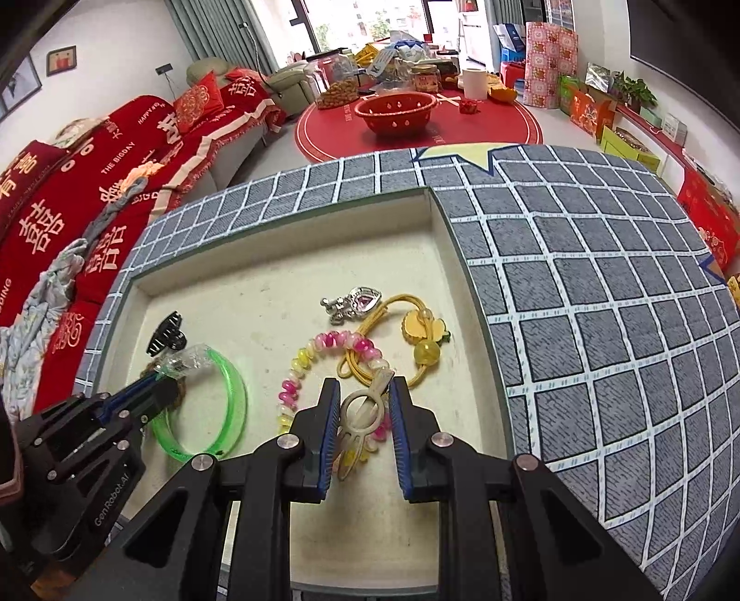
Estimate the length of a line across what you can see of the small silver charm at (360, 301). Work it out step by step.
Physical size ≈ 3.3 cm
Opposite edges: (327, 313), (381, 295)
Apparent size = sqrt((381 - 327)^2 + (313 - 295)^2) = 57 px
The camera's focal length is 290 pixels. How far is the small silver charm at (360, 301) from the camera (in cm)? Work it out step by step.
Distance = focal length * physical size / apparent size = 290 * 3.3 / 57 = 16.8 cm
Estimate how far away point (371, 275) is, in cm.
18.2
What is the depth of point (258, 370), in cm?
16.3
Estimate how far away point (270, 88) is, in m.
1.526
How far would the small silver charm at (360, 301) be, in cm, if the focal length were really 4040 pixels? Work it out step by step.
Distance = focal length * physical size / apparent size = 4040 * 3.3 / 57 = 233.9 cm
